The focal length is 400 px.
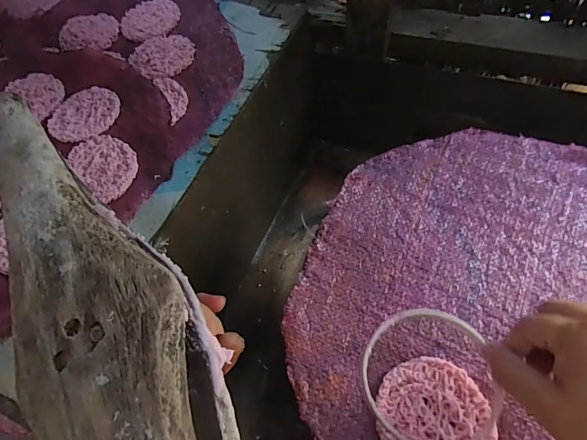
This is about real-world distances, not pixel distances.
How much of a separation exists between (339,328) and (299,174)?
0.38 meters

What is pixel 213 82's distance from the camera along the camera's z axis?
0.45 m

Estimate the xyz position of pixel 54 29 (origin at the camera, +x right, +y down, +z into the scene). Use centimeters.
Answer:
(-31.1, -24.8, 50.5)

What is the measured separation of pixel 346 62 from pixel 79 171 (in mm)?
412

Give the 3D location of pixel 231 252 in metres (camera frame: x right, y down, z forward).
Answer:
(-0.081, 0.042, 0.516)

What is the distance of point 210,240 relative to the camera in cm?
44.3

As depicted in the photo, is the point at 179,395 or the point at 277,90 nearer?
the point at 179,395

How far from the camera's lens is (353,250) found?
0.36 metres

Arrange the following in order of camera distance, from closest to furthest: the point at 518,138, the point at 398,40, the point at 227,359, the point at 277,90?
the point at 227,359, the point at 518,138, the point at 277,90, the point at 398,40

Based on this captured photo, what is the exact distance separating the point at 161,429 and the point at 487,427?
0.24m

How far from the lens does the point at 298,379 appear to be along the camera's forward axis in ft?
0.99

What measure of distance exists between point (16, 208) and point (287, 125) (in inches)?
16.58

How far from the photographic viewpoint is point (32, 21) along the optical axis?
0.51 m

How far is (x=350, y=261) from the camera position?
35.6 centimetres

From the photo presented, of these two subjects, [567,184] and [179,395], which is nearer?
[179,395]

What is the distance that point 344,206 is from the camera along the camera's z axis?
378mm

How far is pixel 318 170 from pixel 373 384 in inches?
16.76

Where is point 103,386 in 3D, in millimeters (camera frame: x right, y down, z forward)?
(-63, 55, 129)

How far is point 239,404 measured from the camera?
0.49 m

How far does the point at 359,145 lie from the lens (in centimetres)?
67.6

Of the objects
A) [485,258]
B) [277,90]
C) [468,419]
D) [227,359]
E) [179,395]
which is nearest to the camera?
[179,395]

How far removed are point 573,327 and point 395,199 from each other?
0.607ft

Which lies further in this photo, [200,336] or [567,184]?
[567,184]
